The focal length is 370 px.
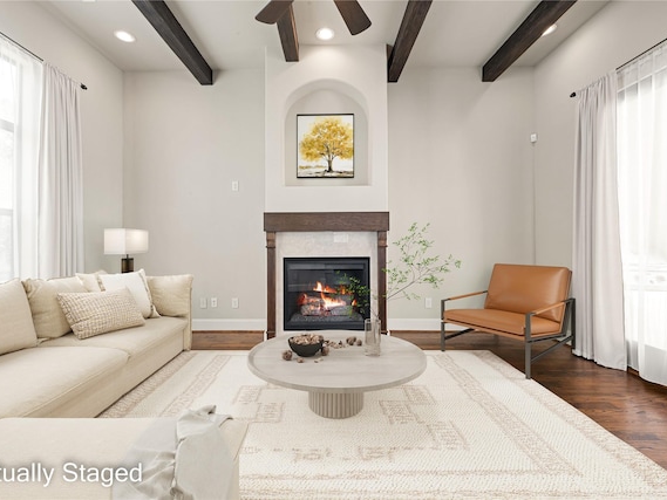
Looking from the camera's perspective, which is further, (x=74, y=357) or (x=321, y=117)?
(x=321, y=117)

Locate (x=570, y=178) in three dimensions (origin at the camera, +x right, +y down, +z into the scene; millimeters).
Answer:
(2310, -700, 3698)

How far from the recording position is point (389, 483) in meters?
1.56

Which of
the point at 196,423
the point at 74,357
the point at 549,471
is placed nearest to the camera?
the point at 196,423

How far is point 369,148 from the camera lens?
3924 mm

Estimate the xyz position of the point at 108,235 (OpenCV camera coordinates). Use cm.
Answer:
(-213, -13, 346)

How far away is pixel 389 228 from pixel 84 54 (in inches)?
139

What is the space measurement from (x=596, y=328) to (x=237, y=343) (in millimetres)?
3215

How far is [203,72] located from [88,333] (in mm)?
2898

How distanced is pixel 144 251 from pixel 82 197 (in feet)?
2.48

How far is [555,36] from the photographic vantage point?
366 centimetres

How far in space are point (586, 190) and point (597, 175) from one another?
160mm

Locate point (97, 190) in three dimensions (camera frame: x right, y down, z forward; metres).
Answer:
(-2.45, -0.62, 3.78)

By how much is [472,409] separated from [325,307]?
1998 millimetres

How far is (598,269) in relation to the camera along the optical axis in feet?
10.3

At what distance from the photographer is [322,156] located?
401 centimetres

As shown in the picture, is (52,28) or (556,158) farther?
(556,158)

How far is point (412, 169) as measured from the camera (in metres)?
4.28

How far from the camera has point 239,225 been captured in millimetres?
4241

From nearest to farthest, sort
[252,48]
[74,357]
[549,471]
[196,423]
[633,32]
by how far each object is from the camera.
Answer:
[196,423] < [549,471] < [74,357] < [633,32] < [252,48]

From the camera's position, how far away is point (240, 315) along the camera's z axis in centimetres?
426

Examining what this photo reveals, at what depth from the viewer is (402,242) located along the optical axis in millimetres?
4254

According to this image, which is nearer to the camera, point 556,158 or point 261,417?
point 261,417
